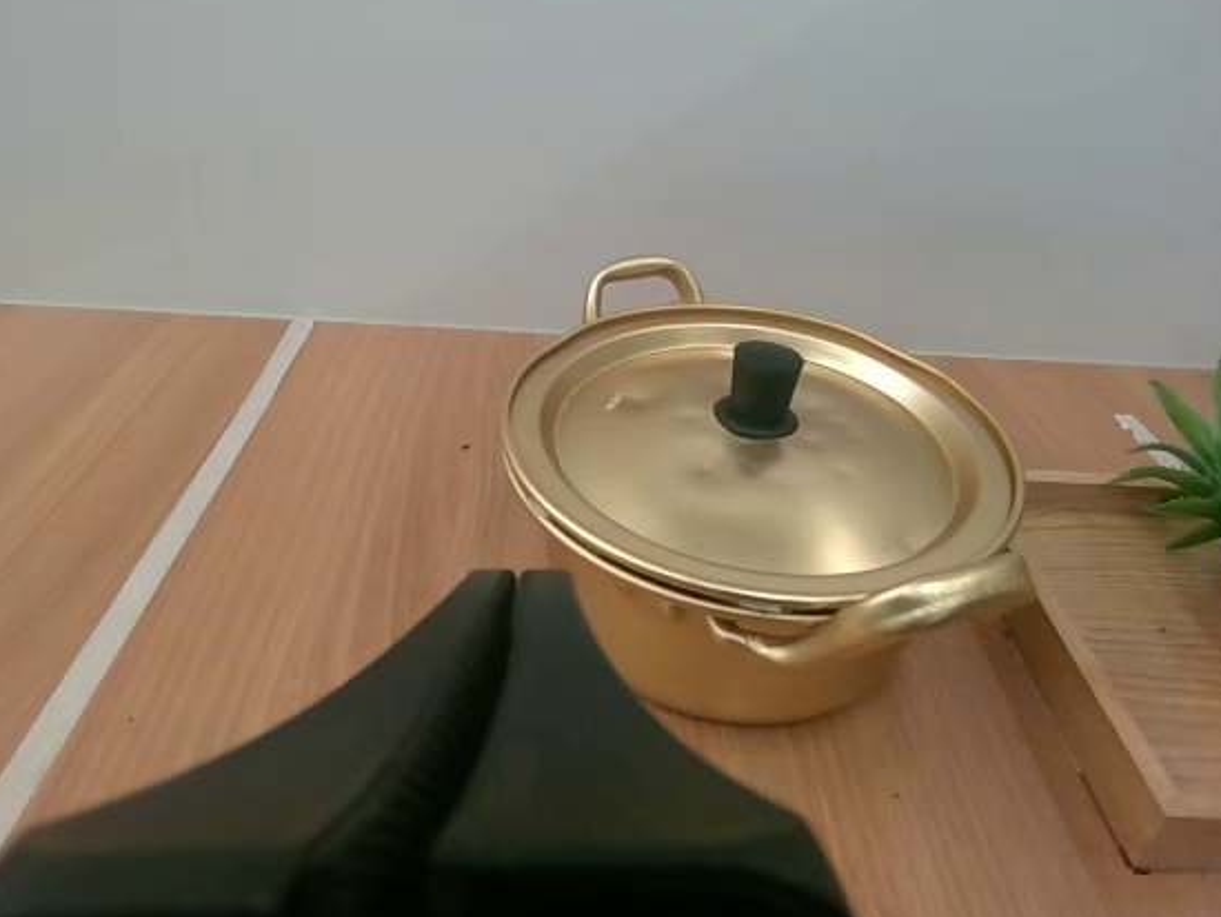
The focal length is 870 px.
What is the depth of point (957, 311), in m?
0.49
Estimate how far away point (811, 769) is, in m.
0.26
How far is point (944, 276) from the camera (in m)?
0.48
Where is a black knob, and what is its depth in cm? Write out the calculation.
Position in the image: (758, 389)
Endpoints: (754, 439), (761, 341)
Apparent size = sqrt((761 - 754)^2 + (439 - 341)^2) = 98 px
True size ≈ 3.2 cm
Depth = focal length * true size / apparent size = 870 * 3.2 / 98 = 28.4 cm
